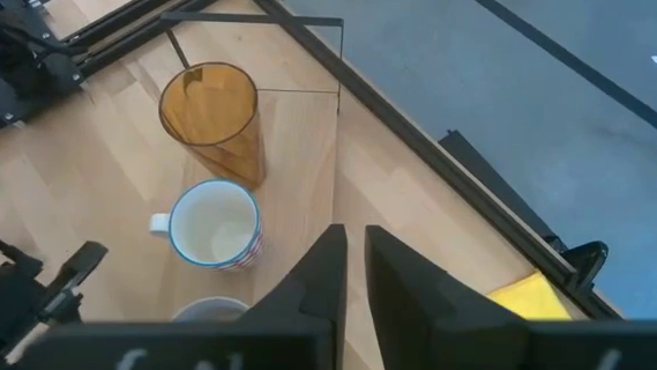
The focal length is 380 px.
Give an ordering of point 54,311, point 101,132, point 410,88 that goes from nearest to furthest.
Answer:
point 54,311
point 101,132
point 410,88

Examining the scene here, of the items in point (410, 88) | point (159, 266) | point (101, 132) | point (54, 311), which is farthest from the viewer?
point (410, 88)

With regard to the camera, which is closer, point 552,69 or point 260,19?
point 260,19

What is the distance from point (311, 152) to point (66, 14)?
1.734 feet

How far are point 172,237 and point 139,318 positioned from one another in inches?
7.69

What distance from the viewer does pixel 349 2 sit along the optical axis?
1.860 m

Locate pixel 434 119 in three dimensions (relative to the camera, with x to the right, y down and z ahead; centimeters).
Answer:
(44.7, -27.4, 158.2)

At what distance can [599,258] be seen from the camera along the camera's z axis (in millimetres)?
451

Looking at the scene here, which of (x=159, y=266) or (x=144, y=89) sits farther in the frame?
(x=144, y=89)

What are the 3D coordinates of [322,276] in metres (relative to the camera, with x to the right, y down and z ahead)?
(-0.001, 0.018, 0.073)

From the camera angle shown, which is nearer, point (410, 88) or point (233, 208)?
point (233, 208)

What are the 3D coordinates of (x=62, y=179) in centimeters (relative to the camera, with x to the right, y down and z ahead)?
(-38.0, -0.8, 53.3)

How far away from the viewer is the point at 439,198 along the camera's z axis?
521 mm

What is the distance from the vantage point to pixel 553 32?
1.765 metres

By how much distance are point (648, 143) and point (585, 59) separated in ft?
1.507

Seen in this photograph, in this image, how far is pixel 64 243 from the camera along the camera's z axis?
49.8cm

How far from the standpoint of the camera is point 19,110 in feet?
1.799

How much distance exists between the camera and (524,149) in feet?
4.995

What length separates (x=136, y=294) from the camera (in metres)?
0.473

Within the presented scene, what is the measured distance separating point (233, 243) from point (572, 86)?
1799 mm

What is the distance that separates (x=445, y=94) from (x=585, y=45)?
739 millimetres

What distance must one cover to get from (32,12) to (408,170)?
66.8 centimetres

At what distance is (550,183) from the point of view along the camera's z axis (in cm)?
146.1
